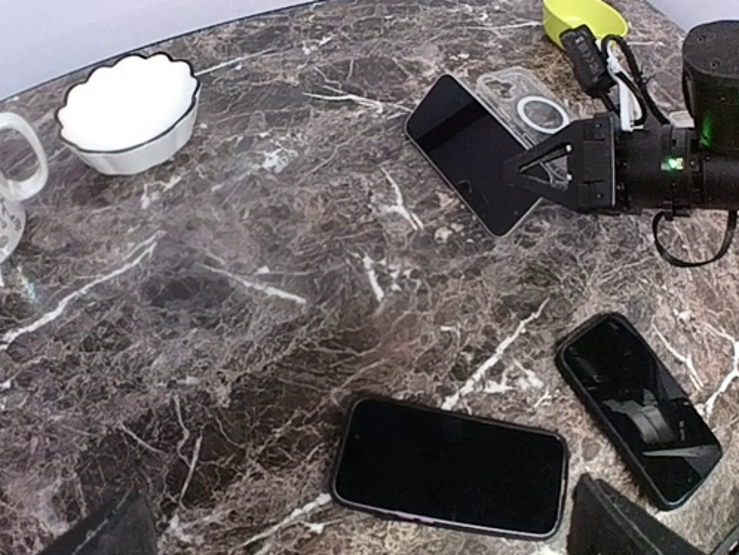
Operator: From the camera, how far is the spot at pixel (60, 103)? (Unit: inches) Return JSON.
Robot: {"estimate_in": 18.0}
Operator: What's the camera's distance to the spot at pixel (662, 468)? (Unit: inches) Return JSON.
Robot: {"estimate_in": 11.9}
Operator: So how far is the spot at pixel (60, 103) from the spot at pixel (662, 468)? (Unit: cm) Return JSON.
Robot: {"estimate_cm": 64.9}
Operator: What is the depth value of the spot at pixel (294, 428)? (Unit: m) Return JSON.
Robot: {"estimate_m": 0.319}
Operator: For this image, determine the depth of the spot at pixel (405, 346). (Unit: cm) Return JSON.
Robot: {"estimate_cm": 35.4}
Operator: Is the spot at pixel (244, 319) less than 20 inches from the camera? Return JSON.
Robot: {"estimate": true}
